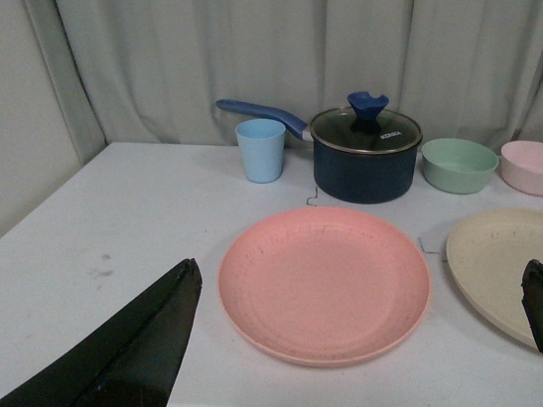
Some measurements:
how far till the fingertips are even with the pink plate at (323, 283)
Around 0.247m forward.
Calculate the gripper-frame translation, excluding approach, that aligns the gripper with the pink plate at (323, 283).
I'd say 0.002m left and 0.252m down.
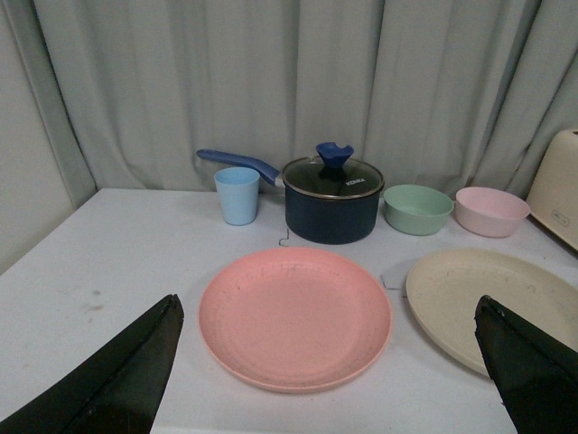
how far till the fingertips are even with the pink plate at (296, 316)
Around 0.247m forward.
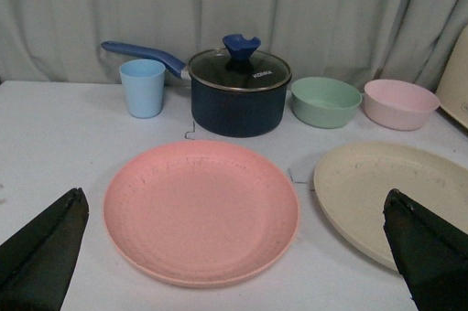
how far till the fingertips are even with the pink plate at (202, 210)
Around 0.247m forward.
